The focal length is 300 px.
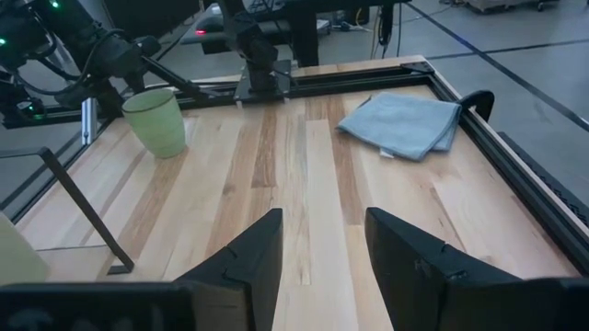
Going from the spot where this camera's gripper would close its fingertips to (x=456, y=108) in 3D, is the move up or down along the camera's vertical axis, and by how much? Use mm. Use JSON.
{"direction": "up", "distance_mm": 118}

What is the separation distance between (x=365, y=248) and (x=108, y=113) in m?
0.662

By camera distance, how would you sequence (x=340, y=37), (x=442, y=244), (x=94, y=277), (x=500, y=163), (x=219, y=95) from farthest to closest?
(x=340, y=37)
(x=219, y=95)
(x=500, y=163)
(x=94, y=277)
(x=442, y=244)

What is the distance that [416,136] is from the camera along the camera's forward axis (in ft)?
1.609

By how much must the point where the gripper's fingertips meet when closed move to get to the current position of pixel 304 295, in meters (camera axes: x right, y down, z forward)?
(-0.001, 0.117, 0.206)

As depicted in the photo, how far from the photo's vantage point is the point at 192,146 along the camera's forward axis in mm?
570

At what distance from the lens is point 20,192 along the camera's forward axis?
0.517 metres

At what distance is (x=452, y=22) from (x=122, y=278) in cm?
418.3

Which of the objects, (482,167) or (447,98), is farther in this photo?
(447,98)

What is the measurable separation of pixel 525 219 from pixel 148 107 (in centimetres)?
58.9

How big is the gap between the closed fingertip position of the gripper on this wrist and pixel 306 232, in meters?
0.278

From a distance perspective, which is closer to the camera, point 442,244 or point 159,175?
point 442,244

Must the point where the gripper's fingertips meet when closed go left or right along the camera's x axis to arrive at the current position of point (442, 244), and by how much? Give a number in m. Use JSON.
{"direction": "right", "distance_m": 0.026}

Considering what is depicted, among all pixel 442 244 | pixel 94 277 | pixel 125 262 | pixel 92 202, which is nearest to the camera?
pixel 442 244

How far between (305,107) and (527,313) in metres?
0.614

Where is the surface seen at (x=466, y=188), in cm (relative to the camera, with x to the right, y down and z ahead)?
(23.2, 3.0, 40.4)

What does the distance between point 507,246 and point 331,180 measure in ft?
0.746

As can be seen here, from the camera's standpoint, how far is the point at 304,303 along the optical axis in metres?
0.308

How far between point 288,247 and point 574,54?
3310 mm

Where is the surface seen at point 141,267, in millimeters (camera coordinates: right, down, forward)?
(-190, 124, 368)

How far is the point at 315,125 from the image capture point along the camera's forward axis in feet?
1.888

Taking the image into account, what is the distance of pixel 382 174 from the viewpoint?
0.446 m

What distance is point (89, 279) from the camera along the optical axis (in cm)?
30.5

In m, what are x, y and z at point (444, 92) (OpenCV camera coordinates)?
(0.295, -0.147, 0.591)

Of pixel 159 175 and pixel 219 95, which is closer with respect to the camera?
pixel 159 175

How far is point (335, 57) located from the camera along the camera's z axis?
10.013 feet

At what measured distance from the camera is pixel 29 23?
16.39 inches
